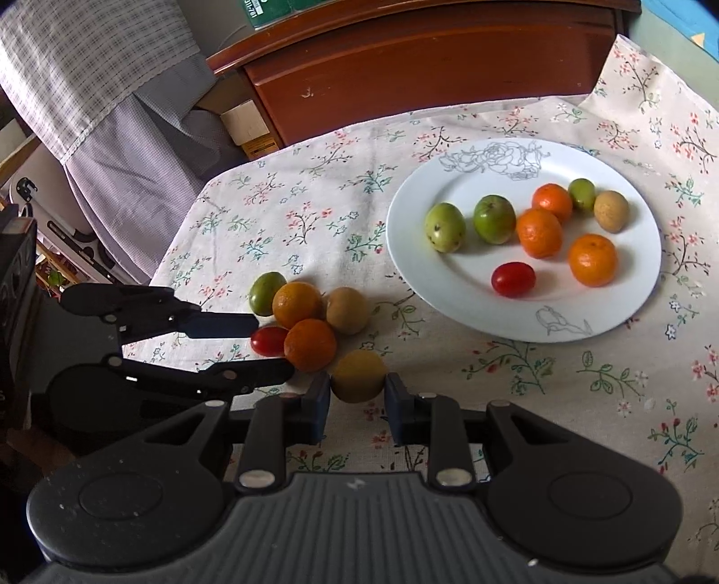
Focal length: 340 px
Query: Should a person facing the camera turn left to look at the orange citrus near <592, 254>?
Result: Yes
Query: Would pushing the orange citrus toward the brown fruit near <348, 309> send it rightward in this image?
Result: No
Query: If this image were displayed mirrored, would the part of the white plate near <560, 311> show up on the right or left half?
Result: Left
